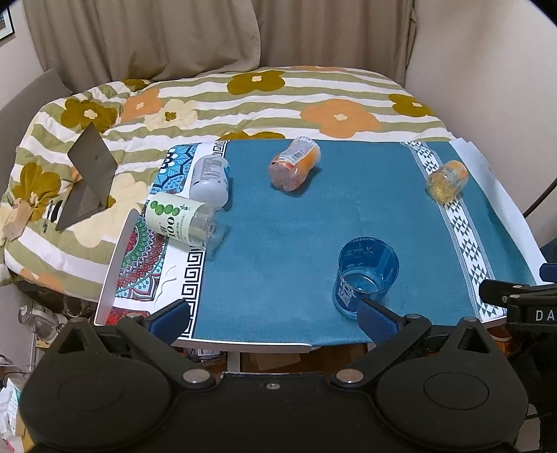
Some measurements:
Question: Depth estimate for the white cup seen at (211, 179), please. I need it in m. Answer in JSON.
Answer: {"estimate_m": 0.356}

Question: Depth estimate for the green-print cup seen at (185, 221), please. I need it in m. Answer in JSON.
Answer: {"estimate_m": 0.317}

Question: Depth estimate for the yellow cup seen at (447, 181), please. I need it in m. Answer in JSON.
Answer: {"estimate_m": 0.351}

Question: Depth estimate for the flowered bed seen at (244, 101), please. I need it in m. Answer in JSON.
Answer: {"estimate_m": 0.940}

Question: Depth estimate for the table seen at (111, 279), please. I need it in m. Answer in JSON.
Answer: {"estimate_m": 0.305}

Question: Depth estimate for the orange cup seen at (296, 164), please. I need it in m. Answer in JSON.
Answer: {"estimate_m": 0.372}

